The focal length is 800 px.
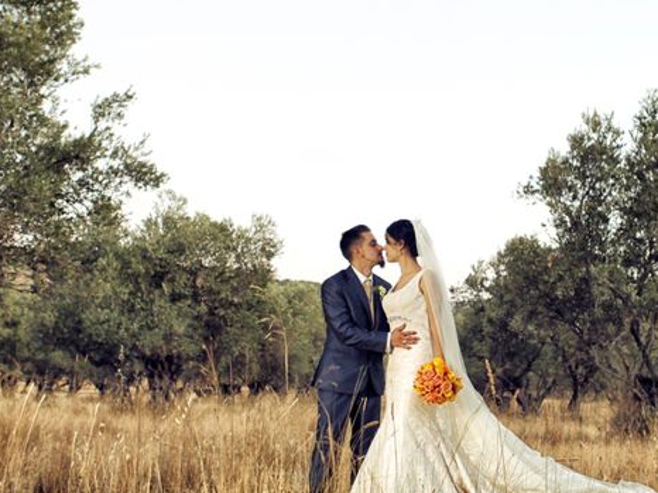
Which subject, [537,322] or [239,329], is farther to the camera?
[239,329]

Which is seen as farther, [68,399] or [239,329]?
[239,329]

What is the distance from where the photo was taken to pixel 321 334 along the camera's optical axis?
141 ft

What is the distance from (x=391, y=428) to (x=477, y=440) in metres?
0.75

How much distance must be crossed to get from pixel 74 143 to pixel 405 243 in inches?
469

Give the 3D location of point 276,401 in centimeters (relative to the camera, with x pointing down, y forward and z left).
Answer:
(158, 818, 54)

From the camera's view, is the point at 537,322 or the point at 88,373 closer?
the point at 537,322

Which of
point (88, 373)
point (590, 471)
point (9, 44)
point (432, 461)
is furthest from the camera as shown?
point (88, 373)

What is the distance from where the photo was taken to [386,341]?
724 cm

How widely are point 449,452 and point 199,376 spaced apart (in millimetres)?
29755

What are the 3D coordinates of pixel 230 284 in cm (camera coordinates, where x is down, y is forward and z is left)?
(140, 2936, 360)

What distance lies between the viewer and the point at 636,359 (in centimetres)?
2166

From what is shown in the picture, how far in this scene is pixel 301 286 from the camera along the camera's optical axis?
42564 millimetres

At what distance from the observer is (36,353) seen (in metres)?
36.2

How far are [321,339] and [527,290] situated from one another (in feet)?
68.4

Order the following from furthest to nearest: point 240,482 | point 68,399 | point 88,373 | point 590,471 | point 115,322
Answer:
point 88,373 → point 115,322 → point 68,399 → point 590,471 → point 240,482

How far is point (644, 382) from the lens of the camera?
2069cm

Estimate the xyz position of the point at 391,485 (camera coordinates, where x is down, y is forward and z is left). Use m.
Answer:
(1.98, 6.70, -0.52)

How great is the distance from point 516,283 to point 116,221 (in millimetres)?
11785

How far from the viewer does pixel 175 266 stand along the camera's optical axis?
2881 cm

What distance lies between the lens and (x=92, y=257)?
1787cm

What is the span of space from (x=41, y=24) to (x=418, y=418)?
14306mm

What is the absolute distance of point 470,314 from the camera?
32.8 meters
